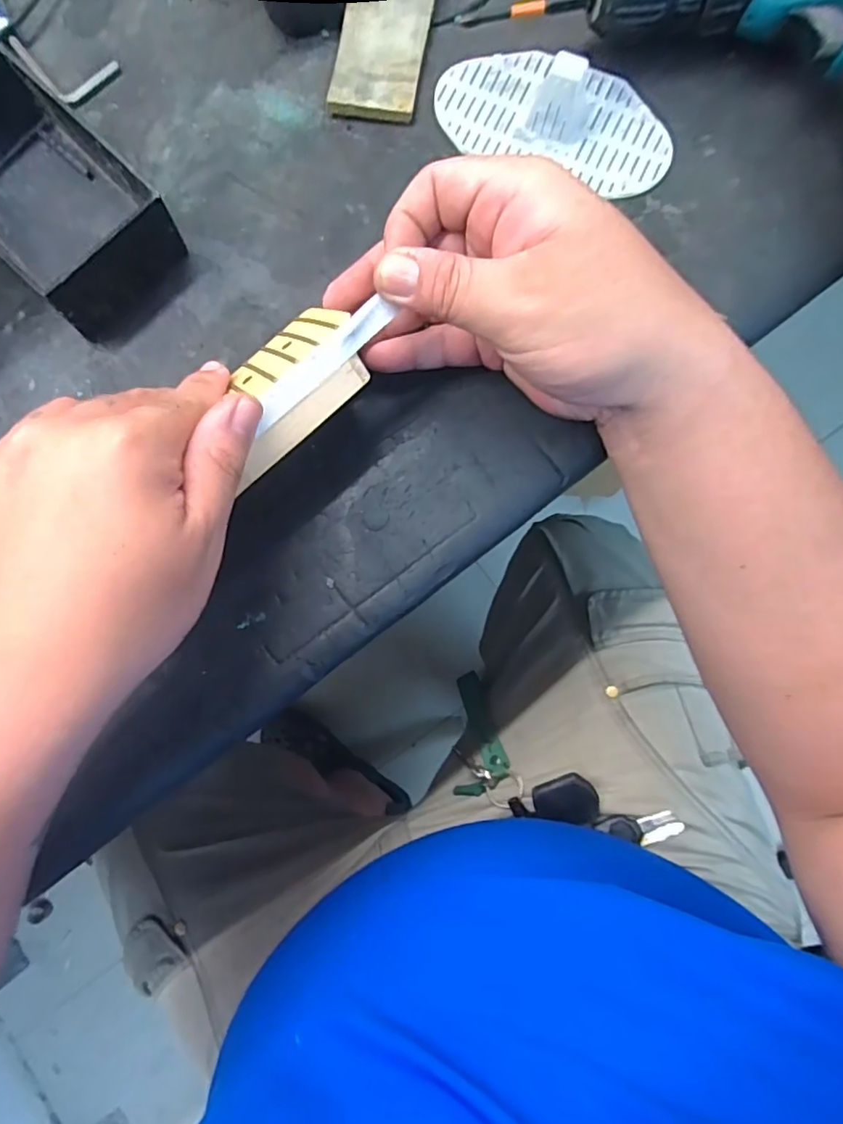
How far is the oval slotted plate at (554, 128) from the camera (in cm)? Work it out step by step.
Edges: (438, 79), (674, 154)
Physical size: about 12.6 cm
Size in pixels = sqrt((674 - 438)^2 + (154 - 79)^2) = 248 px
Focal length: about 560 px
Distance = focal length * physical size / size in pixels = 560 * 12.6 / 248 = 28.5 cm
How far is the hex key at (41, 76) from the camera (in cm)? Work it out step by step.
Edges: (5, 45), (121, 73)
Physical size: about 6.8 cm
Size in pixels = sqrt((121 - 5)^2 + (73 - 45)^2) = 119 px
Distance = focal length * physical size / size in pixels = 560 * 6.8 / 119 = 32.0 cm
